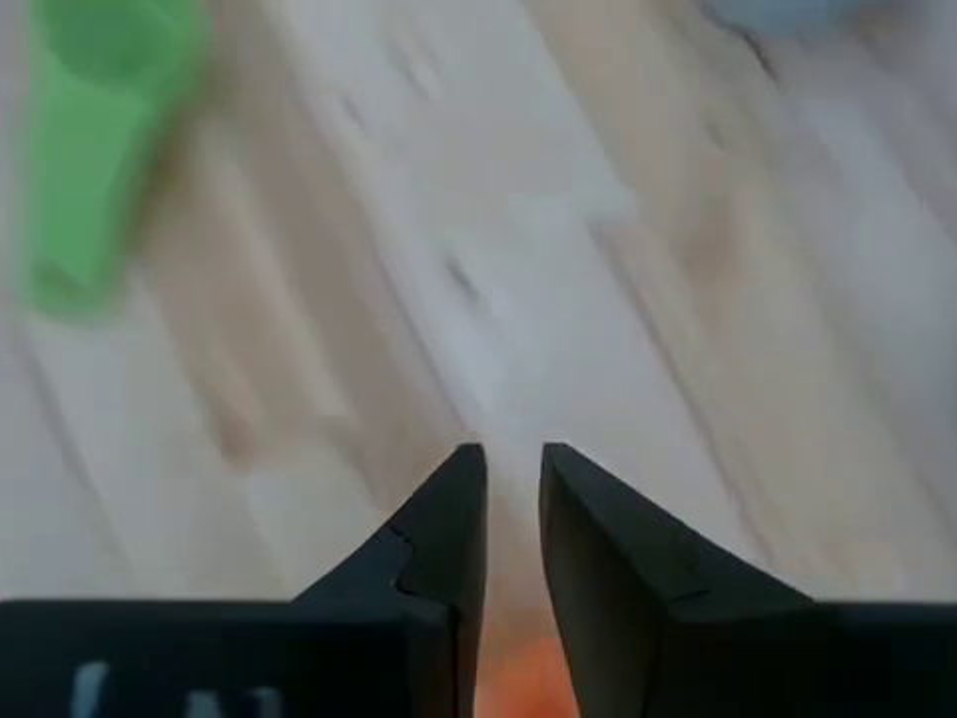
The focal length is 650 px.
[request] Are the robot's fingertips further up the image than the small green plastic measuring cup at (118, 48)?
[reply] No.
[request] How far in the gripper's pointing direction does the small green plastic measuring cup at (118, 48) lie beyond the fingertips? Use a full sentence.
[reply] The axial distance from the jaws to the small green plastic measuring cup at (118, 48) is 15.5cm.
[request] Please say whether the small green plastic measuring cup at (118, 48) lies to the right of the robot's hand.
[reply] No.
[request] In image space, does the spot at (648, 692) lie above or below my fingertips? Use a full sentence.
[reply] The spot at (648, 692) appears below the fingertips in the image.
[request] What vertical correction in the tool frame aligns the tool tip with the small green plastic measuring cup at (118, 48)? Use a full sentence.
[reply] Relative to where the jaws point in the wrist view, the small green plastic measuring cup at (118, 48) is 8.0cm up.
